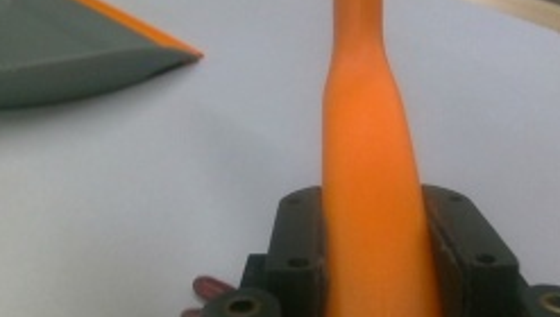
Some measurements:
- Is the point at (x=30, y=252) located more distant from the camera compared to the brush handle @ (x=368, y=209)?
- yes
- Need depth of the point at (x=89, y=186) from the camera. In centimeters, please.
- approx. 21.4 centimeters
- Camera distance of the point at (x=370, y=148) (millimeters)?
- approx. 94 millimeters
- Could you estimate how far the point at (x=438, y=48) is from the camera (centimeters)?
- approx. 30.4 centimeters
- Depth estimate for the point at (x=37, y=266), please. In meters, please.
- approx. 0.183 meters
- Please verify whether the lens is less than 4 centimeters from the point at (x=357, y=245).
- no
